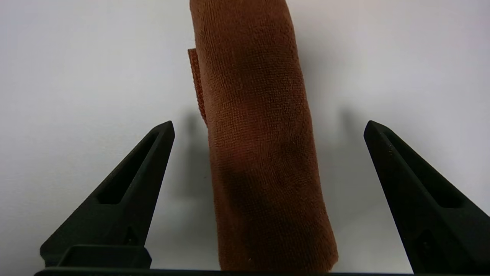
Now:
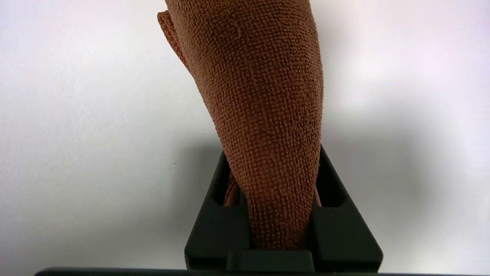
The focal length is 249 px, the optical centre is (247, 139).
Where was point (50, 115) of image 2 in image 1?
[107, 129]
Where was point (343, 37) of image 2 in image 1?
[355, 59]
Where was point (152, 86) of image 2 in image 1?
[191, 104]
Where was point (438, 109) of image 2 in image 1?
[447, 121]
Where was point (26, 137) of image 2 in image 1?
[87, 149]
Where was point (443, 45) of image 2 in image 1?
[448, 63]
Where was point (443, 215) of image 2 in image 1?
hidden
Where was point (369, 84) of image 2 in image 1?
[381, 99]
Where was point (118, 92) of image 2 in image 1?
[163, 110]
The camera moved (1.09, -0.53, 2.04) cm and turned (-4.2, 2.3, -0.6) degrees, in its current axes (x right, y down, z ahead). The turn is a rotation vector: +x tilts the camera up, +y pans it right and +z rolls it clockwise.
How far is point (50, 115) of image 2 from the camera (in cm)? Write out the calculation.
Same point in image 1: (107, 129)
Lens distortion: small
Without the rotation = (107, 129) rotated by (4.2, -2.3, 0.6) degrees = (93, 109)
Parallax in x = 93 - 50 = 43 px
Pixels from centre = 93 - 247 = -154 px
Depth = (focal length * move right - pixels from centre * move ahead) / parallax = (249 * 1.09 - (-154) * 2.04) / 43 = (271.41 - (-314.16)) / 43 = 585.57 / 43 = 13.6 cm
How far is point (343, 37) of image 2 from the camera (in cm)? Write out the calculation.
Same point in image 1: (355, 59)
Lens distortion: small
Without the rotation = (355, 59) rotated by (4.2, -2.3, 0.6) degrees = (347, 41)
Parallax in x = 347 - 343 = 4 px, too small to triangulate
Depth ≈ 17.1 cm
